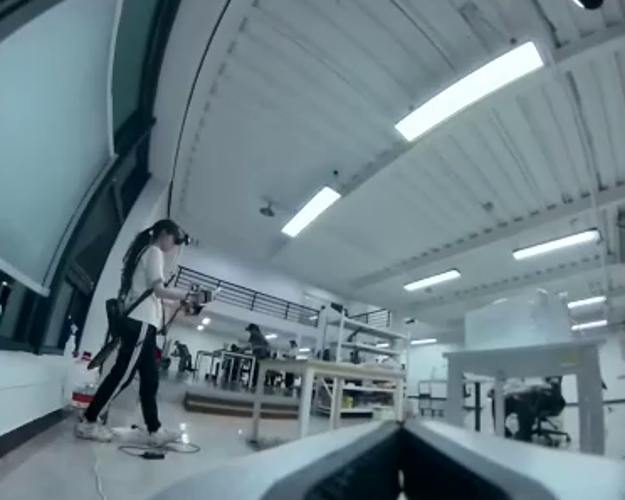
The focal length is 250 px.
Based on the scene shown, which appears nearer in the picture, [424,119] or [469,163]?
[424,119]

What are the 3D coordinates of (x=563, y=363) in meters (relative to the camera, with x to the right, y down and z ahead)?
(0.753, 0.328, 0.472)

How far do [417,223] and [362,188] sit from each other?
106.7cm

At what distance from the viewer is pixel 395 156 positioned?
2329 mm

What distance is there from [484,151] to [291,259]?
11.837ft

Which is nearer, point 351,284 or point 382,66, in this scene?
point 382,66

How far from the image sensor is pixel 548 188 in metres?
2.08

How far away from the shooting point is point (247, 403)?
294.3cm

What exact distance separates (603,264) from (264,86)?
5115 mm

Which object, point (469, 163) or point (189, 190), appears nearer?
point (469, 163)

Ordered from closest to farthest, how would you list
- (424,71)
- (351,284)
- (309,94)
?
(424,71) < (309,94) < (351,284)

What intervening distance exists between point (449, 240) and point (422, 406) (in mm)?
3014

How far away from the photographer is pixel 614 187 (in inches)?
63.31

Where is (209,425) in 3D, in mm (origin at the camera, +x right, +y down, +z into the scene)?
(-1123, 1644, 2174)

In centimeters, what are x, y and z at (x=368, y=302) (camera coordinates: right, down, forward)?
(111.8, 106.6, 498.6)

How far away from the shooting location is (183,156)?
2966 mm

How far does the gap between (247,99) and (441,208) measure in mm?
2425

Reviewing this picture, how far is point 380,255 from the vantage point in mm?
4167

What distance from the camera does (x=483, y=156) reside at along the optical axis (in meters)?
2.13

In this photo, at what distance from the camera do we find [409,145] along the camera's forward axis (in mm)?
2198

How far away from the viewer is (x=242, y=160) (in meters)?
3.00

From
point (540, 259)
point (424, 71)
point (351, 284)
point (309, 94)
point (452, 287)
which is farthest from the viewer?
point (351, 284)

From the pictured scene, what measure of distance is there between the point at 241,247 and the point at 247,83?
3.07m
